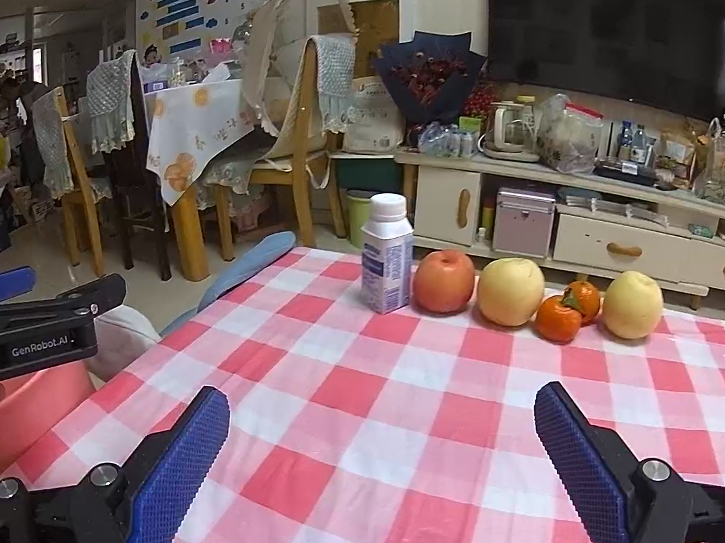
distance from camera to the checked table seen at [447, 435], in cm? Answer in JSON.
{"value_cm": 30.9}
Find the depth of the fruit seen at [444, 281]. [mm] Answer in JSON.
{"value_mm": 453}
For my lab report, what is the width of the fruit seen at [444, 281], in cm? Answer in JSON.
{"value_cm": 7.5}
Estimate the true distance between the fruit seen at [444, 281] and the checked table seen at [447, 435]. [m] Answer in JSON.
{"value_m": 0.193}
